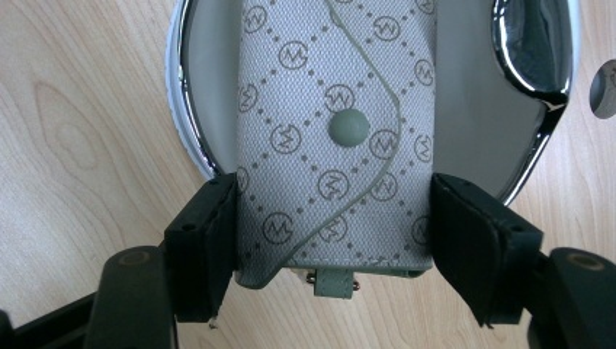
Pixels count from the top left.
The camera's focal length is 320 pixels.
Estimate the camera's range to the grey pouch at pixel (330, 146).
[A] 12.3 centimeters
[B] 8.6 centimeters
[B]
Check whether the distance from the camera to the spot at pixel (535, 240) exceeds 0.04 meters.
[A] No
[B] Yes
[B]
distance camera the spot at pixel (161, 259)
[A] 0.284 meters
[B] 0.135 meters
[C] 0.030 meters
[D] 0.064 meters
[D]
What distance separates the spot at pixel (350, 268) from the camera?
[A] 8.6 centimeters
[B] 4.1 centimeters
[A]
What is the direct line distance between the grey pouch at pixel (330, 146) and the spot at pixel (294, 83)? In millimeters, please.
20 millimeters
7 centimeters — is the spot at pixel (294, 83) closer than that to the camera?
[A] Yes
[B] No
[B]
